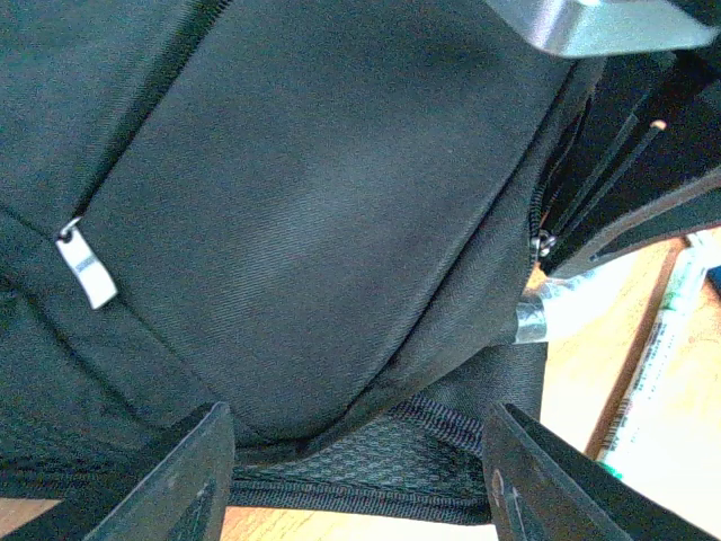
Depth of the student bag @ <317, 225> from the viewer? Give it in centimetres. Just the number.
13.1

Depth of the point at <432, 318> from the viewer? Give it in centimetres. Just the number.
12.9

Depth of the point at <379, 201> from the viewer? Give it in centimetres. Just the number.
13.3

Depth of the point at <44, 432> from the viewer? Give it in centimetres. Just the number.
13.2

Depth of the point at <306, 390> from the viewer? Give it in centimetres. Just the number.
13.1

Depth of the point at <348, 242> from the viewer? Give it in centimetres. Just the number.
13.2

